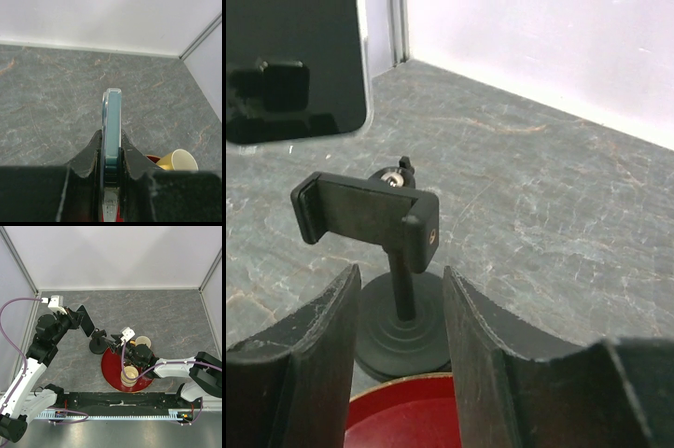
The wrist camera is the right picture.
What left-right shift would put the TCP in line with the stand at x=367, y=210 (m)? Format: JSON Count right as positive.
Answer: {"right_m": -0.02}
How far in front of the tool tip does the stand at x=367, y=210 sit along the gripper's pointing direction, ignoring sideways offset (m)? Format: JSON
Answer: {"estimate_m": 0.04}
